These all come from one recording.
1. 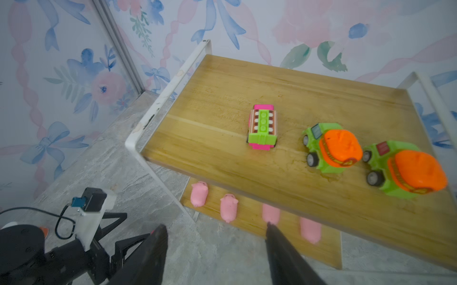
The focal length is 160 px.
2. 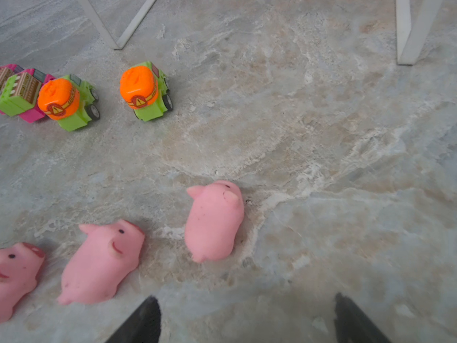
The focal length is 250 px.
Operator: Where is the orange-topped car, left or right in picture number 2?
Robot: left
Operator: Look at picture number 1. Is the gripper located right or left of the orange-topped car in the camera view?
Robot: left
